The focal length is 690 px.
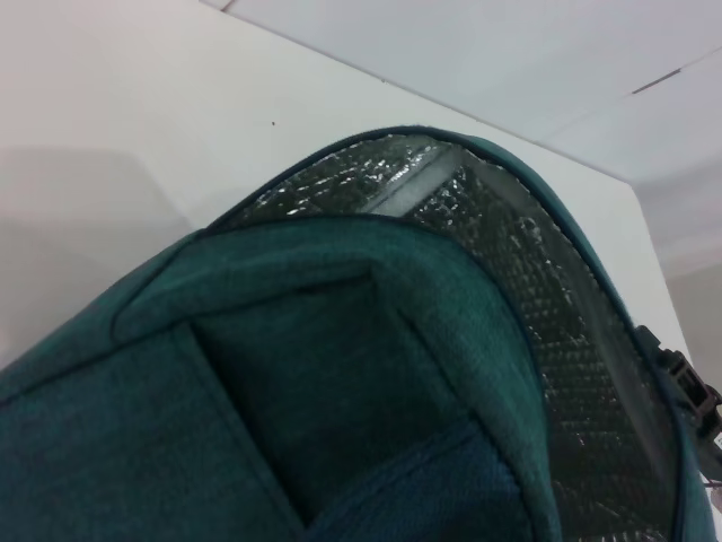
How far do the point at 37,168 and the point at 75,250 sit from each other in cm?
3.9

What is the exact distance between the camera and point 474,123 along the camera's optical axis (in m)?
0.644

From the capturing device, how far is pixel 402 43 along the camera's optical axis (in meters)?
0.503

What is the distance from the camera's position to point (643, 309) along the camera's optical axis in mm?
823

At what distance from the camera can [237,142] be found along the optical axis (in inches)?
15.84

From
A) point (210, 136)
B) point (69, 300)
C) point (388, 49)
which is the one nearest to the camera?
point (69, 300)

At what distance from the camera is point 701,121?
2.372 feet

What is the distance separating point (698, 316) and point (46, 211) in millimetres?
1383

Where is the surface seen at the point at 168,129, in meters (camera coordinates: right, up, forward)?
(-0.098, 0.077, 0.368)

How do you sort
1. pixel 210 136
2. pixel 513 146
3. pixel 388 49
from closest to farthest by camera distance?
pixel 210 136
pixel 388 49
pixel 513 146

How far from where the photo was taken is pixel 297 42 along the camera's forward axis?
1.593 feet

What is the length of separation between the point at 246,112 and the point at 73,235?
148 mm

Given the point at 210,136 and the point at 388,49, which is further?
the point at 388,49

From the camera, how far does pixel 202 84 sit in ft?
1.304

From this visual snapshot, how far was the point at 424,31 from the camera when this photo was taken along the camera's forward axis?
1.615 ft

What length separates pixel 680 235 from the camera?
116.1cm

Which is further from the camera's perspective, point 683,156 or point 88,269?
point 683,156

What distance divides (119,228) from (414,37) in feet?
0.906

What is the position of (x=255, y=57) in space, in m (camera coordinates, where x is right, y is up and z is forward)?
(-0.062, 0.139, 0.440)

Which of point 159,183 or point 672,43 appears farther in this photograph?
point 672,43

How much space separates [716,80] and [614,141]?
0.126 m

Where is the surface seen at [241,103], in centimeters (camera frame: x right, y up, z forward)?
(-6.7, 10.4, 41.7)

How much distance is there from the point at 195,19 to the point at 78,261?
7.17 inches
